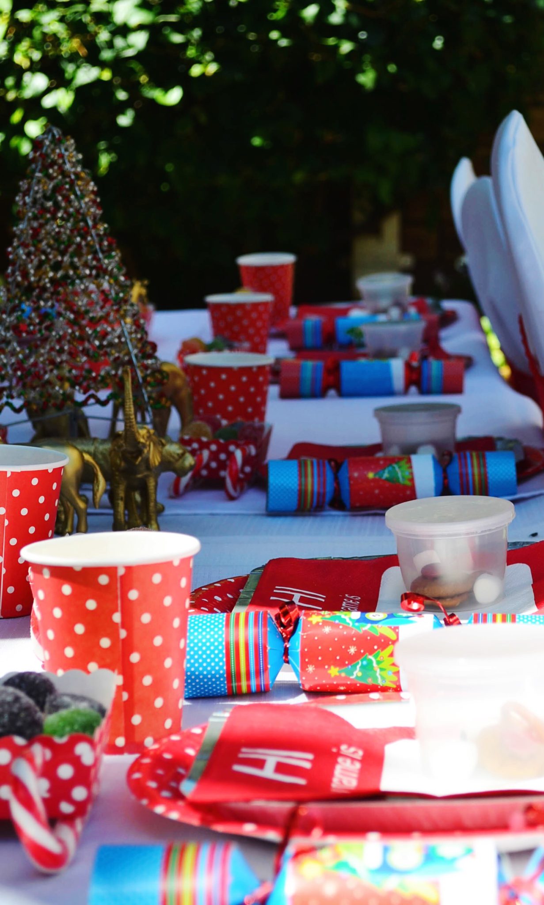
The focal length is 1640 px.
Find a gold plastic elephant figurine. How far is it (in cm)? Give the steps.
Location: (135, 469)
Endpoints: (127, 367), (137, 526)
Size in pixels = sqrt((137 - 127)^2 + (526 - 367)^2) = 159 px
Actual size ≈ 11.9 cm
Depth = focal length * actual size / size in pixels = 1640 * 11.9 / 159 = 122.7 cm
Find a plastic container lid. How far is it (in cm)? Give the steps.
Location: (449, 516)
Endpoints: (386, 520), (515, 511)
Size in pixels = sqrt((515 - 386)^2 + (520 - 511)^2) = 129 px
Actual size ≈ 7.9 cm
Depth = focal length * actual size / size in pixels = 1640 * 7.9 / 129 = 100.4 cm
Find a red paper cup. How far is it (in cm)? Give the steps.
Location: (119, 622)
Endpoints: (89, 535), (158, 738)
Size in pixels = sqrt((158 - 89)^2 + (738 - 535)^2) = 214 px
Actual size ≈ 10.8 cm
Depth = focal length * actual size / size in pixels = 1640 * 10.8 / 214 = 82.8 cm
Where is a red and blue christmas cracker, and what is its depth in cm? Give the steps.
Location: (386, 480)
Endpoints: (268, 487), (514, 473)
Size in pixels = sqrt((514 - 268)^2 + (487 - 473)^2) = 246 px
Actual size ≈ 19.7 cm
Depth = focal length * actual size / size in pixels = 1640 * 19.7 / 246 = 131.3 cm
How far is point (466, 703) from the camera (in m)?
0.755
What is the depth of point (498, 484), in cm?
131.1
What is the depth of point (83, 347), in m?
1.288
